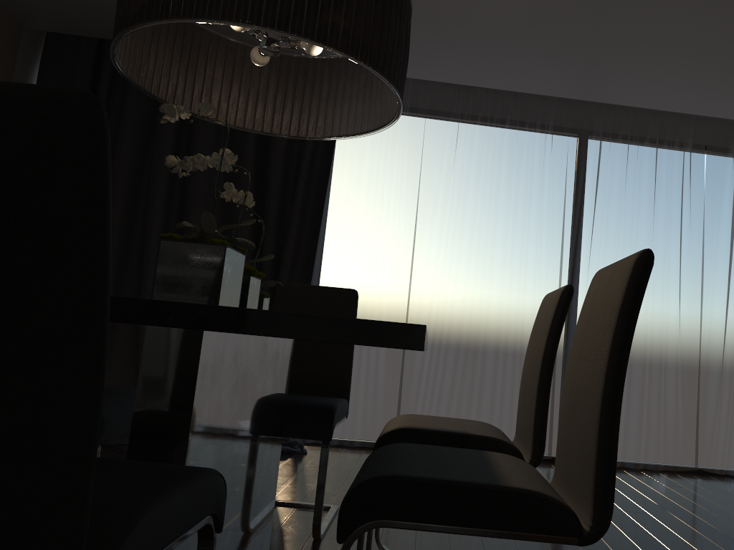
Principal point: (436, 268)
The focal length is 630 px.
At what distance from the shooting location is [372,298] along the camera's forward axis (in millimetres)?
4495

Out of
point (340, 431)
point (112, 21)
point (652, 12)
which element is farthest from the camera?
point (340, 431)

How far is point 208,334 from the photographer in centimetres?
134

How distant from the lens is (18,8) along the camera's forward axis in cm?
375

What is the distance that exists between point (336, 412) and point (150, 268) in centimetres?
230

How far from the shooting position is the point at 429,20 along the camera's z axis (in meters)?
3.45

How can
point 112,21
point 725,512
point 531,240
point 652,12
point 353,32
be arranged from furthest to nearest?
point 531,240, point 112,21, point 725,512, point 652,12, point 353,32

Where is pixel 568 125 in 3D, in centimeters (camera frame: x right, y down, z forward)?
(101, -109, 481)

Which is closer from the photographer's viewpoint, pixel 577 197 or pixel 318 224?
pixel 318 224

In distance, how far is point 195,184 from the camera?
4.21 m

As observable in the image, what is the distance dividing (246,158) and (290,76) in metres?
2.71

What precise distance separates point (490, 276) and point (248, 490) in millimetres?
3057

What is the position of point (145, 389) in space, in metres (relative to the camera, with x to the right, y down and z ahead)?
(-0.59, 0.25, 1.29)

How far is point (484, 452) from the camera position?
4.99ft

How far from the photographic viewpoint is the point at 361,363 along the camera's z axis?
440 centimetres

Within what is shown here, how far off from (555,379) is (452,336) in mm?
810

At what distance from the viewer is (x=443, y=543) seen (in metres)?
2.39

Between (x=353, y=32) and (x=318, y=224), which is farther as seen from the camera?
(x=318, y=224)

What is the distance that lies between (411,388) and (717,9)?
9.66ft

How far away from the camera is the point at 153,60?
1.69m

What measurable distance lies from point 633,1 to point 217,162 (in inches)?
91.2

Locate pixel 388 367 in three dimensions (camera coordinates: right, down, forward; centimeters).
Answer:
(-34, 70, 444)

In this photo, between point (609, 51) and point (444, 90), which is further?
point (444, 90)
